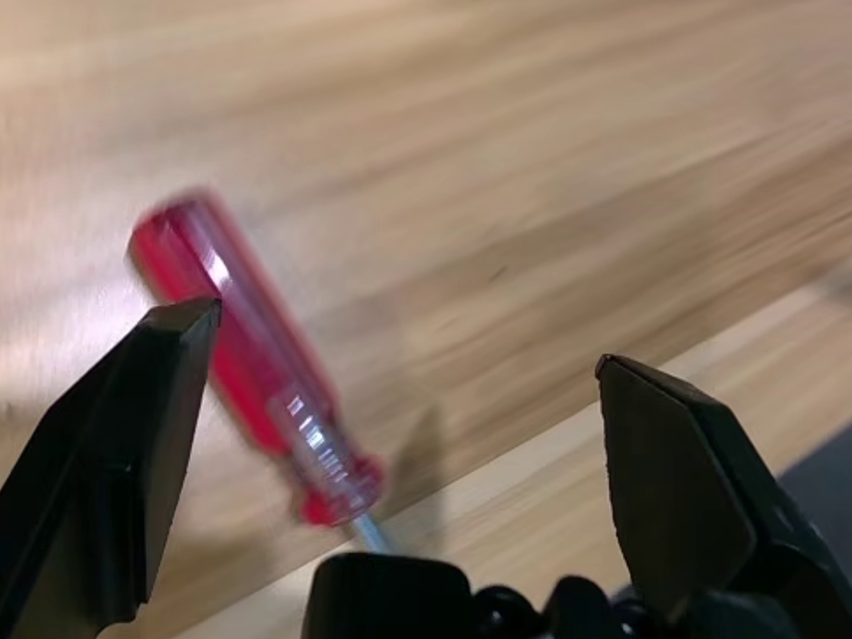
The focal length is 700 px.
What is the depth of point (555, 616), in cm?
6.4
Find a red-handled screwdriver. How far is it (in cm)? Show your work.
Location: (259, 365)
Edge pixels: (159, 209), (360, 514)
Size in the image = √((360 - 159)² + (514 - 209)²) = 365 px
Physical size ≈ 8.6 cm
Depth = focal length · physical size / size in the image = 700 · 8.6 / 365 = 16.5 cm
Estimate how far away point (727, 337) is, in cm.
21.9
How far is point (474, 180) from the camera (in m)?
0.204
